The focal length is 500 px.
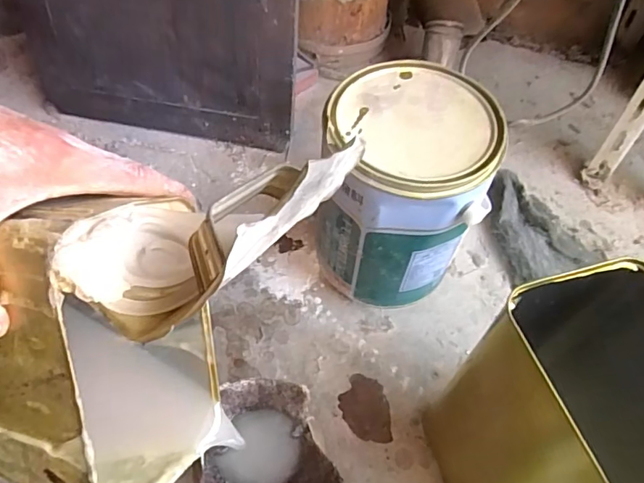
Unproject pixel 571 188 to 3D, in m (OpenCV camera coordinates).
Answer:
(0.344, -0.073, 0.690)

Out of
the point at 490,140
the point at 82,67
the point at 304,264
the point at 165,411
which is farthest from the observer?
the point at 82,67

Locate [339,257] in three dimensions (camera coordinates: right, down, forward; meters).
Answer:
(0.018, 0.017, 0.539)

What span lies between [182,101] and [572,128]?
1.865 ft

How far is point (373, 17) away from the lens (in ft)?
2.543

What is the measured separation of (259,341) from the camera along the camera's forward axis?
1.823 feet

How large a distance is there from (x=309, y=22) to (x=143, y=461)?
663 millimetres

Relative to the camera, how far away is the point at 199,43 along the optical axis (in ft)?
2.106

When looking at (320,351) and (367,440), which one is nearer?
(367,440)

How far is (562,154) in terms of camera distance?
2.386ft

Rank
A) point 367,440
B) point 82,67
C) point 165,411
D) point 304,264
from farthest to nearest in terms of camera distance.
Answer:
point 82,67 > point 304,264 > point 367,440 > point 165,411

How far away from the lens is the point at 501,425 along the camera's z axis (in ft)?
1.544

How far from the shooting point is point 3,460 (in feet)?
0.922

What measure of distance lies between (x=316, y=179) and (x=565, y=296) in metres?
0.237

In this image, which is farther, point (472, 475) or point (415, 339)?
point (415, 339)

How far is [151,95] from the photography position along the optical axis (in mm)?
693

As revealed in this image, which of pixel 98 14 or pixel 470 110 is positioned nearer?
pixel 470 110

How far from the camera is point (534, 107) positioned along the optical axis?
79.0cm

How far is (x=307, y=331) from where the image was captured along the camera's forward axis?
0.565 m

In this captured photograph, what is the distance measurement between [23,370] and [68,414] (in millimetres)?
32

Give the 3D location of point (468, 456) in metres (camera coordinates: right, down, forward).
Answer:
(0.140, 0.206, 0.480)

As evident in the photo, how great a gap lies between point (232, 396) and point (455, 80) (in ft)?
1.131

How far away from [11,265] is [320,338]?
369mm
